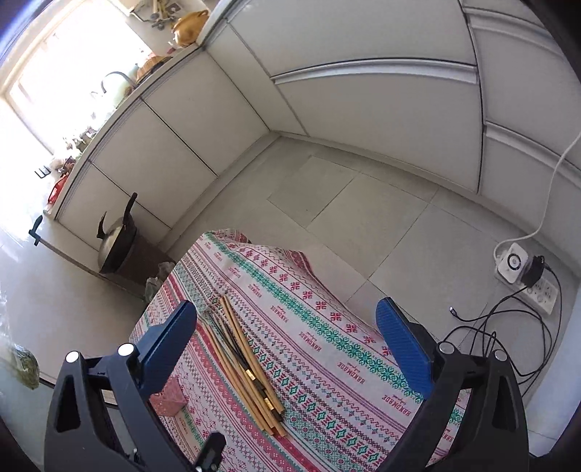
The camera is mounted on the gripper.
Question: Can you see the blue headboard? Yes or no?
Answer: No

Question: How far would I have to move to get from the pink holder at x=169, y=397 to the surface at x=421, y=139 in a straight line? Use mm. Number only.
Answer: 774

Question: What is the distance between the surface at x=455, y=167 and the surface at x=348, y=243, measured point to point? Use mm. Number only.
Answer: 372

